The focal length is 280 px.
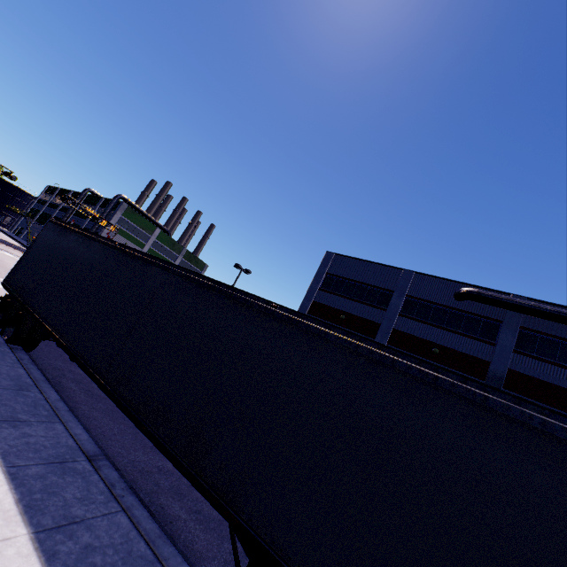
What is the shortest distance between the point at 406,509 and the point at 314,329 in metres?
2.26

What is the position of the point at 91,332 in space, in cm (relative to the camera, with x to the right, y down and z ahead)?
(-438, 112, 648)

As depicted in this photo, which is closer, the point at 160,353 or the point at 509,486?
the point at 509,486

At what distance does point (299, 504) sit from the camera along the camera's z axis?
11.1 feet

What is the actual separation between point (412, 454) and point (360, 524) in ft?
3.08

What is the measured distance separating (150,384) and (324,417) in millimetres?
3271

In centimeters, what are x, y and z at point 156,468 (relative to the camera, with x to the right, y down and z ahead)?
(-278, 404, 620)

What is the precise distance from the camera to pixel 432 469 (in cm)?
301

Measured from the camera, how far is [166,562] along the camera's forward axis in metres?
3.76

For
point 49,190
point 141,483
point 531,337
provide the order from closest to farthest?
point 141,483 < point 531,337 < point 49,190

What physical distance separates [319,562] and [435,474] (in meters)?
1.58

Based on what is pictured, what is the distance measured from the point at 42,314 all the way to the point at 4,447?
4472 mm

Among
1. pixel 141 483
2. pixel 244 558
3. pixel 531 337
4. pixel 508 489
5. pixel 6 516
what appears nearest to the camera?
pixel 508 489

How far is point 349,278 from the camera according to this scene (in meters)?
27.9

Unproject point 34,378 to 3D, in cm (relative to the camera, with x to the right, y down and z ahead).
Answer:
(-589, 226, 672)

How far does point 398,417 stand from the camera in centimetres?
333

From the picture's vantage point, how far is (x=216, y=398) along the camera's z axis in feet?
14.5

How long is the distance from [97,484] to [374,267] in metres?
26.1

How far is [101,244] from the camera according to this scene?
8016 millimetres

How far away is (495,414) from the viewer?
9.79 feet

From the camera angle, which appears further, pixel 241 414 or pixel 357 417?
pixel 241 414

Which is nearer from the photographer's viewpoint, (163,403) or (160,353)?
(163,403)

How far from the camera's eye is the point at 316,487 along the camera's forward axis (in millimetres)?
3371
